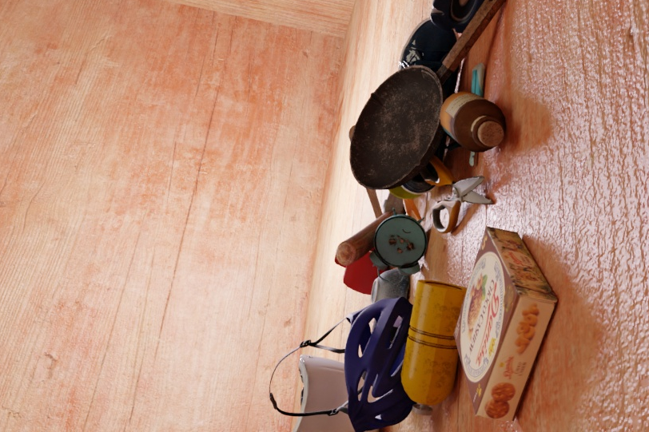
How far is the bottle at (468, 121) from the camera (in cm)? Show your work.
Edges: (440, 123), (505, 123)
Real size ≈ 8.4 cm
Size in the image = 505 − 440 = 65 px
Focal length ≈ 730 px
Distance from the camera = focal length × real size ÷ size in the image = 730 × 8.4 ÷ 65 = 94.3 cm
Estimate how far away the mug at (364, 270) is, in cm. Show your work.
Edges: (370, 252), (348, 287)
Real size ≈ 8.5 cm
Size in the image = √((370 − 348)² + (287 − 252)²) = 41 px
Distance from the camera = focal length × real size ÷ size in the image = 730 × 8.5 ÷ 41 = 151.3 cm
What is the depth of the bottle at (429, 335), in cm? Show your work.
Edges: (439, 281), (423, 405)
Real size ≈ 16.1 cm
Size in the image = √((439 − 423)² + (405 − 281)²) = 125 px
Distance from the camera = focal length × real size ÷ size in the image = 730 × 16.1 ÷ 125 = 94.0 cm
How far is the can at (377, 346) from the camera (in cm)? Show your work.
Edges: (381, 306), (372, 397)
Real size ≈ 14.7 cm
Size in the image = √((381 − 372)² + (397 − 306)²) = 91 px
Distance from the camera = focal length × real size ÷ size in the image = 730 × 14.7 ÷ 91 = 117.9 cm
